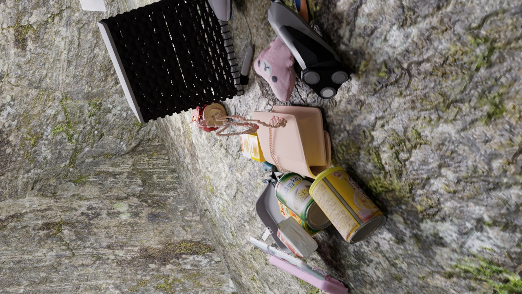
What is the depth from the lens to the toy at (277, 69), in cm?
60.9
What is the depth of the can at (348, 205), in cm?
56.0
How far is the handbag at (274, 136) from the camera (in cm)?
63.6
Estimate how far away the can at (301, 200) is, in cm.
70.0
